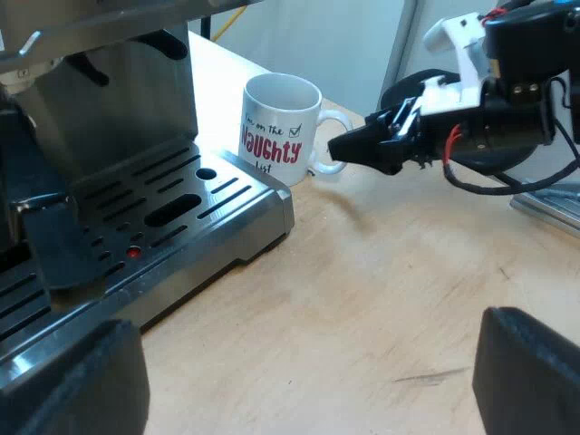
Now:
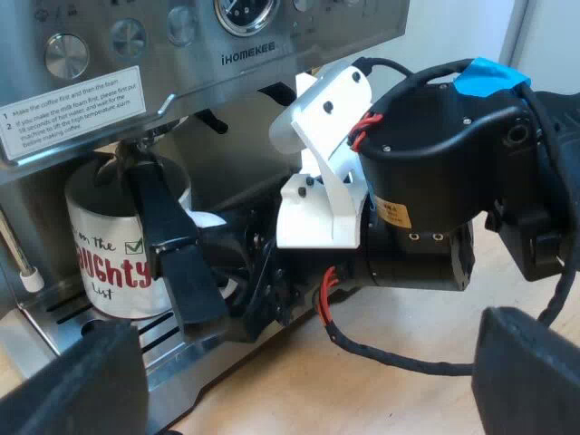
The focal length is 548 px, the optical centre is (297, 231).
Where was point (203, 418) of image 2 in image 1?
hidden
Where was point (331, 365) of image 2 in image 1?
[228, 334]
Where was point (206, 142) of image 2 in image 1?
[85, 99]
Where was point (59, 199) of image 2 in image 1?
out of view
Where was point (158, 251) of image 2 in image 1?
[21, 208]
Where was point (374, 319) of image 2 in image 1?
[272, 286]
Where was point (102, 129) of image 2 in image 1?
out of view
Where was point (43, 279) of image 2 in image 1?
out of view
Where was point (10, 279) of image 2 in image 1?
out of view
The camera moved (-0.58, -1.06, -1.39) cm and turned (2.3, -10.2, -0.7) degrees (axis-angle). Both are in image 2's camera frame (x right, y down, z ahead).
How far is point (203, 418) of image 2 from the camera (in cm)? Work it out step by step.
Same point in image 1: hidden, so can't triangulate
Depth ~ 40.8 cm
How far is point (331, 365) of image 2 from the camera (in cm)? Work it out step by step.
Same point in image 1: (228, 334)
Lens distortion: small
Corrected for the turn = (228, 334) rotated by (-2.3, 10.2, 0.7) degrees = (324, 356)
Shift in y = 356 - 365 = -9 px, too small to triangulate
Depth ~ 45.1 cm
